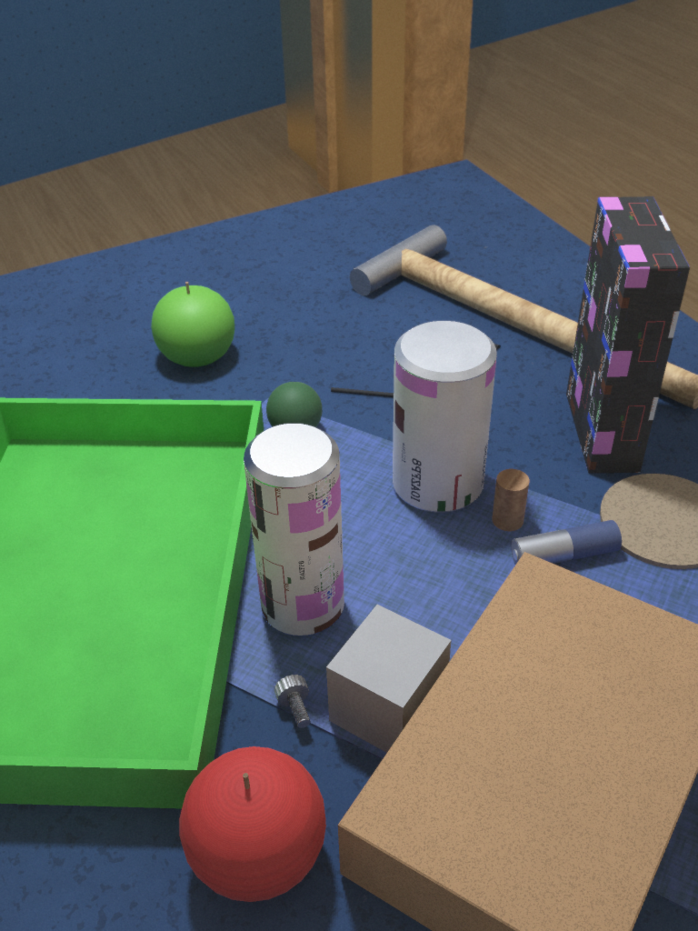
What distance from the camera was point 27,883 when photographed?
1.635 ft

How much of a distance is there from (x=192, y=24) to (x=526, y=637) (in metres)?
2.733

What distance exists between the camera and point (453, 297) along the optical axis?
891 mm

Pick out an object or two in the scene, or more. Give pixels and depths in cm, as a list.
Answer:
- hammer (489, 300): 86.1 cm
- bolt (294, 697): 56.2 cm

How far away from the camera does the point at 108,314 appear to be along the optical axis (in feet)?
2.928

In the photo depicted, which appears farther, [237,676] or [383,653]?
[237,676]

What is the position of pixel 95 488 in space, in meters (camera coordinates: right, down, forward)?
(-0.184, 0.017, 0.711)

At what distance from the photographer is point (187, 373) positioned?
2.698 feet

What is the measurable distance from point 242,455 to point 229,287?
248 millimetres

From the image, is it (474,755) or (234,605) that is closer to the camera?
(474,755)

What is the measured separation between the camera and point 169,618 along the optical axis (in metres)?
0.619

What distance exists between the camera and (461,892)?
0.438 m

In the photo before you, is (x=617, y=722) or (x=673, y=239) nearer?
(x=617, y=722)

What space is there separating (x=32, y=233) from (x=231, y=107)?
857 mm

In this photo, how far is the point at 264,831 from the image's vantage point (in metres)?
0.452

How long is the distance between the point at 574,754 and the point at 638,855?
57 millimetres

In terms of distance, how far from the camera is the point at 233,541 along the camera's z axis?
2.031ft

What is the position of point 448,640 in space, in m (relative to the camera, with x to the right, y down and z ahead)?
(0.055, 0.097, 0.543)
